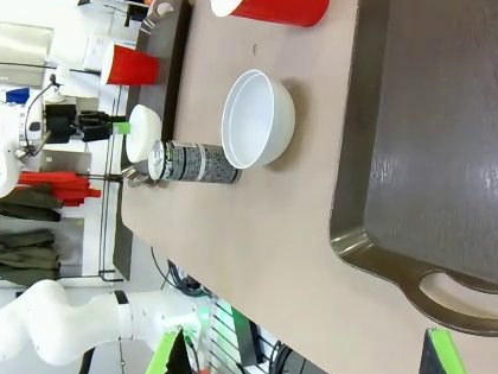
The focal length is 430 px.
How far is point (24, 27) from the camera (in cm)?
311.3
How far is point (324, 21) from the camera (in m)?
0.45
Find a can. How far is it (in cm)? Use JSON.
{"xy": [172, 162], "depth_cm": 51.5}
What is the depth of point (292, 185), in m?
0.49
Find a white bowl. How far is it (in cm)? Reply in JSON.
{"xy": [249, 119], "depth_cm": 52.9}
